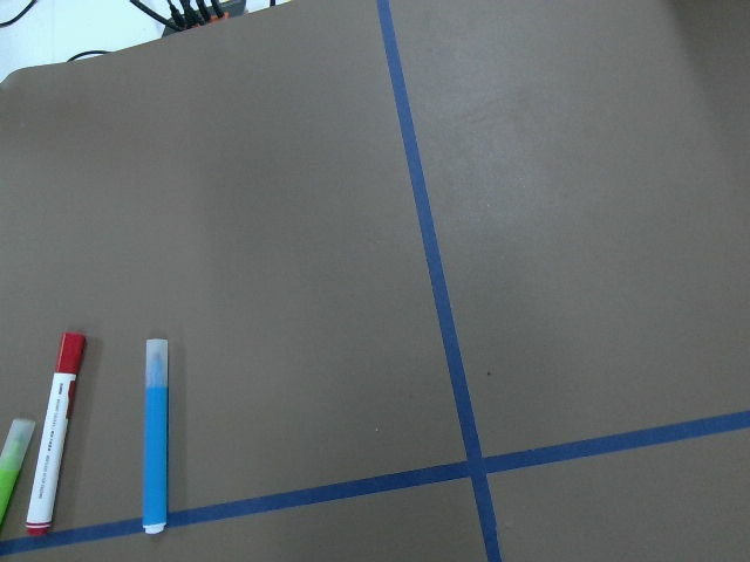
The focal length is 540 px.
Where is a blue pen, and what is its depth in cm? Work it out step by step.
Position in the image: (157, 362)
Edges: (155, 340), (155, 533)
Size in pixels = 533 - 340 = 193 px
True size ≈ 13.4 cm
Distance from the camera = focal length · true size / size in pixels = 540 · 13.4 / 193 = 37.5 cm
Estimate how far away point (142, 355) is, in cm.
41.1
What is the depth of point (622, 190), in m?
0.384
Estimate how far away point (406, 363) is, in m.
0.378
